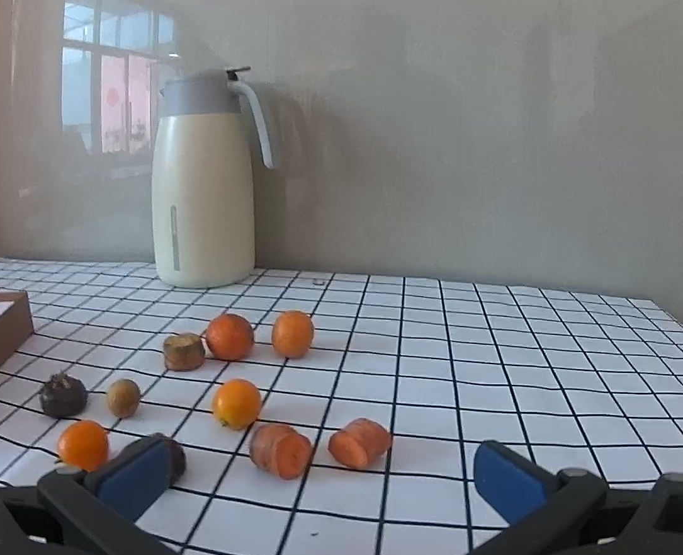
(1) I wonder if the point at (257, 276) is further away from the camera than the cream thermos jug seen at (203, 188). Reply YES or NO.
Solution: YES
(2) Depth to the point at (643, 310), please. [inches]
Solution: 21.5 in
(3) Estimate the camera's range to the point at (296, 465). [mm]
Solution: 248 mm
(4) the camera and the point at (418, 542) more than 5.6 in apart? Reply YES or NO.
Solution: YES
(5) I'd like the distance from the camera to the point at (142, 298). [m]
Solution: 0.535 m
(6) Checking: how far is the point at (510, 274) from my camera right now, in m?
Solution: 0.627 m
